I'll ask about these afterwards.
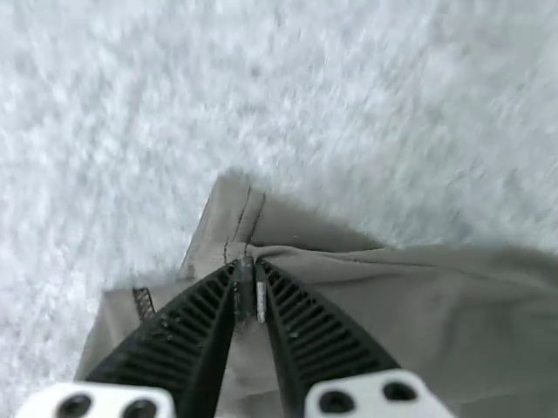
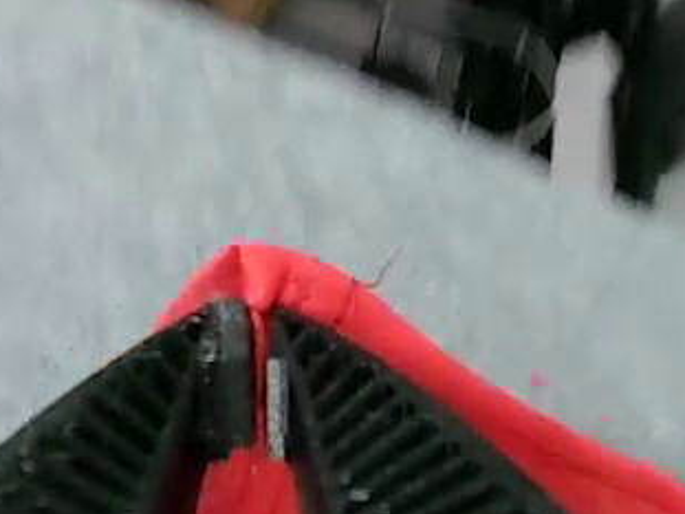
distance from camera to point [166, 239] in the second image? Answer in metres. The depth is 0.424 metres.
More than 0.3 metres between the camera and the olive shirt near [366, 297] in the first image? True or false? False.
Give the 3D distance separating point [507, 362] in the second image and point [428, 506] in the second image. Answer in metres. roughly 0.360 metres
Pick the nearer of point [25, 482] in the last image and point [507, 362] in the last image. Point [25, 482] in the last image.
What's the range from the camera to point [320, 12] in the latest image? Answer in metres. That's 1.293 metres.
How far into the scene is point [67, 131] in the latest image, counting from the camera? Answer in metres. I'd estimate 0.433 metres.
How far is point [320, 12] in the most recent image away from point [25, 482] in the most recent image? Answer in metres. I'd say 1.245 metres.
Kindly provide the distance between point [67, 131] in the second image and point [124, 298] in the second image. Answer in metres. ~0.083 metres
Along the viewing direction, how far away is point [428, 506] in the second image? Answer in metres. Maybe 0.095 metres.
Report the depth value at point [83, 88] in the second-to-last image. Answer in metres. 0.150 metres.
